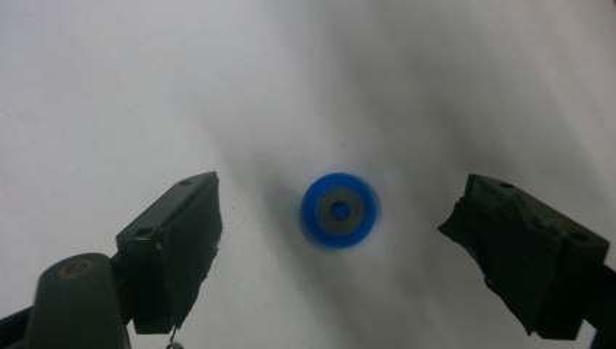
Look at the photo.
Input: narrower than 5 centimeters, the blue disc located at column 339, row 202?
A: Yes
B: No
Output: A
